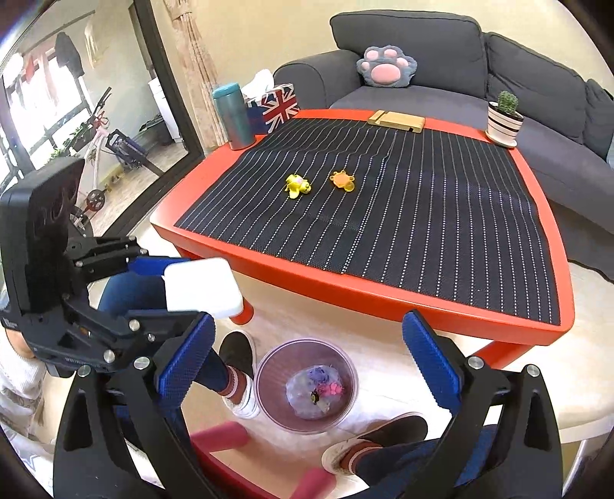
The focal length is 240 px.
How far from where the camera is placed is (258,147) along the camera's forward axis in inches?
19.03

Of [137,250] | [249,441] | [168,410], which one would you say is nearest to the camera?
[168,410]

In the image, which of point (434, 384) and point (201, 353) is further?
point (201, 353)

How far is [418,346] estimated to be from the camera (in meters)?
0.091

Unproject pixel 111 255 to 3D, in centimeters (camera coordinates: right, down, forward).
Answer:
(-16.2, 0.5, 14.7)

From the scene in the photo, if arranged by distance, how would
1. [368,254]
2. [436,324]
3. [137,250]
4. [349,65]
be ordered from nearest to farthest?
[137,250], [436,324], [368,254], [349,65]

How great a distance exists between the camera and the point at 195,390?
606mm

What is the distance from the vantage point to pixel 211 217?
0.351 m

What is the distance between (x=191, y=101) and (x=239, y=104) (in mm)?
1196

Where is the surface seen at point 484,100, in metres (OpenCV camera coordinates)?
(0.849, -0.706, 0.712)

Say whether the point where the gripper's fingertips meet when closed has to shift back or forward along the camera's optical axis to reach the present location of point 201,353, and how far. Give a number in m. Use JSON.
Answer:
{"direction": "back", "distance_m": 0.038}

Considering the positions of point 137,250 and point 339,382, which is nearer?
point 137,250

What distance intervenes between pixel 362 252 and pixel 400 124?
1.188ft

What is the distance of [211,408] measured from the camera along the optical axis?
0.564 metres

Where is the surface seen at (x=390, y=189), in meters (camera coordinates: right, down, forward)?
(0.123, -0.087, 0.323)

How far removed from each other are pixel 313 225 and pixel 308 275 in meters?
0.073

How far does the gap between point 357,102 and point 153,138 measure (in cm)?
276.0

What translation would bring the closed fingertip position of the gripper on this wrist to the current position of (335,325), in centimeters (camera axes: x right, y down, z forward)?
(8.5, 19.4, 55.3)

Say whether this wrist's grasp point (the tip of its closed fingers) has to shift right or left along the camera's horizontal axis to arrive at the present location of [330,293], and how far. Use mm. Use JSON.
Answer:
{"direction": "right", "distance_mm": 25}

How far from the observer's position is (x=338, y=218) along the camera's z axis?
0.299 m

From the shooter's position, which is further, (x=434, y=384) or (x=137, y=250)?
(x=137, y=250)

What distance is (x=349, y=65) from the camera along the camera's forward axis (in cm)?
81.3

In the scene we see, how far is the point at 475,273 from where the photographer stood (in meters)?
0.211

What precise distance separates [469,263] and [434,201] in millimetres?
109

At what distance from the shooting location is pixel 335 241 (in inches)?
10.81

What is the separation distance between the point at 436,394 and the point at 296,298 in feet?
2.328

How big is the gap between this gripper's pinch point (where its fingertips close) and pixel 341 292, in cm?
11.8
